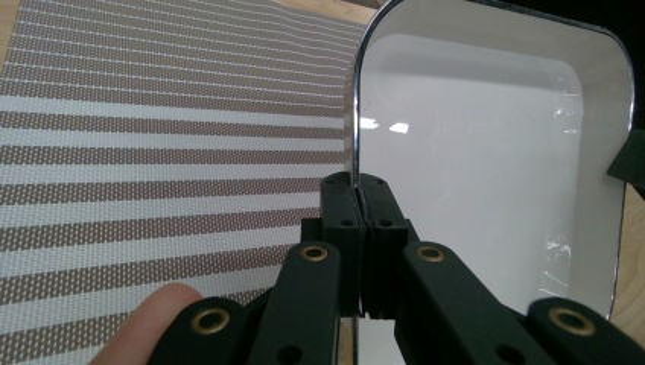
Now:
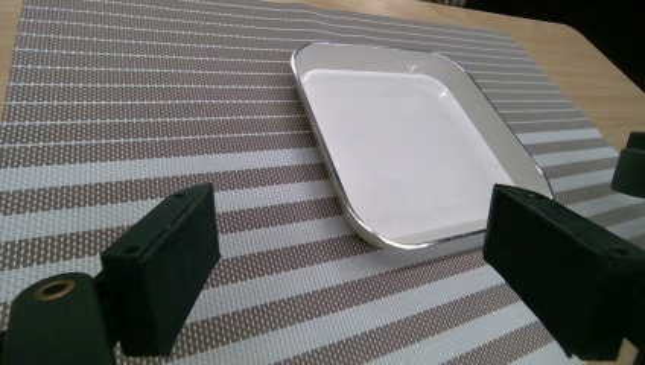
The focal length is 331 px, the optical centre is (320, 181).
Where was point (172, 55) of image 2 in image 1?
[152, 29]
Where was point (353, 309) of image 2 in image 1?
[271, 229]
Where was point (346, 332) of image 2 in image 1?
[262, 243]
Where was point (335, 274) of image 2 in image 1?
[261, 204]
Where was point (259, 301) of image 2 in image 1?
[196, 213]
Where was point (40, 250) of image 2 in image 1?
[31, 155]
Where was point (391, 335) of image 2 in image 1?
hidden
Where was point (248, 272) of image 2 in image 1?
[191, 193]
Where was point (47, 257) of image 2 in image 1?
[36, 161]
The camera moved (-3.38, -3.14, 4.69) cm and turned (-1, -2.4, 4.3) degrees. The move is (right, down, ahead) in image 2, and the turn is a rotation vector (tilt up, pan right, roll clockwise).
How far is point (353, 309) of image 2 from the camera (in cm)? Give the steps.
In image 1: (271, 229)
Lens distortion: small
Corrected for the turn = (271, 229) rotated by (1, 2.4, -4.3) degrees = (289, 226)
Parallax in y = 226 - 309 = -83 px
Pixels from centre = 226 - 181 = 45 px
Depth = (focal length * move down - pixels from centre * move ahead) / parallax = (331 * (-3.14) - 45 * 4.69) / (-83) = (-1039.34 - 211.05) / (-83) = -1250.39 / (-83) = 15.1 cm
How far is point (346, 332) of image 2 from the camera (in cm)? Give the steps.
In image 1: (262, 243)
Lens distortion: small
Corrected for the turn = (262, 243) rotated by (1, 2.4, -4.3) degrees = (281, 240)
Parallax in y = 240 - 332 = -92 px
Pixels from centre = 240 - 181 = 59 px
Depth = (focal length * move down - pixels from centre * move ahead) / parallax = (331 * (-3.14) - 59 * 4.69) / (-92) = (-1039.34 - 276.71) / (-92) = -1316.05 / (-92) = 14.3 cm
